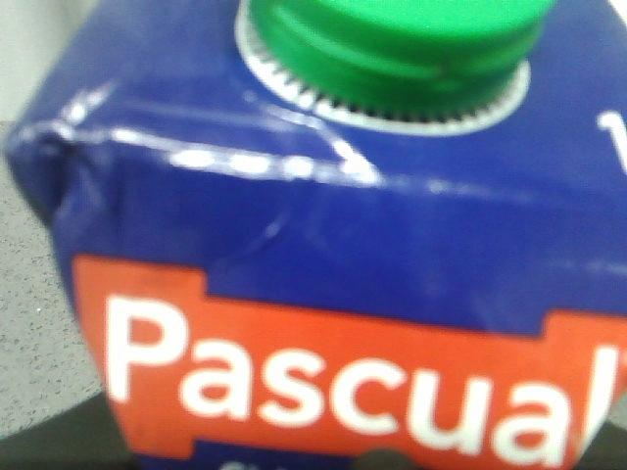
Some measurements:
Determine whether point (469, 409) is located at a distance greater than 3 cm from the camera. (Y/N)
Y
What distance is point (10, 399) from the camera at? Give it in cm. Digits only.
22.1
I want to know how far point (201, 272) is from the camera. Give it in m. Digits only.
0.050
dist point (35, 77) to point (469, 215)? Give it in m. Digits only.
0.472
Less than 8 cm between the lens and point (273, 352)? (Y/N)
Y
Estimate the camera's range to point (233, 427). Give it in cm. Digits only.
5.9
